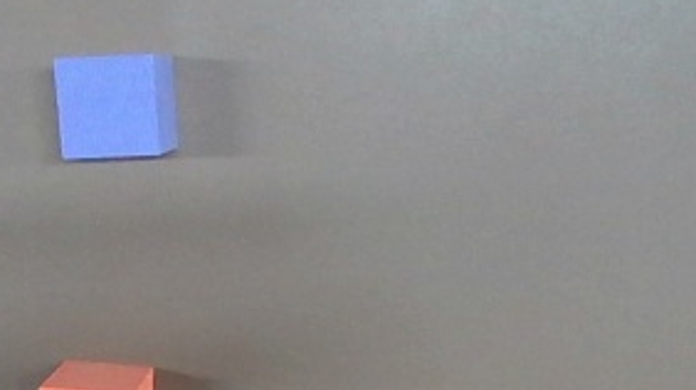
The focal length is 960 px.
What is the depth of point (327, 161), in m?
0.625
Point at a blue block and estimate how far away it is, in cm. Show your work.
Position in the image: (112, 99)
Opposite edges: (59, 109), (175, 103)
Size in pixels = sqrt((175 - 59)^2 + (109 - 103)^2) = 116 px
True size: about 6.9 cm
Depth = focal length * true size / size in pixels = 960 * 6.9 / 116 = 57.1 cm
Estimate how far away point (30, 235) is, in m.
0.643
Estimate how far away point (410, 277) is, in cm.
63.9
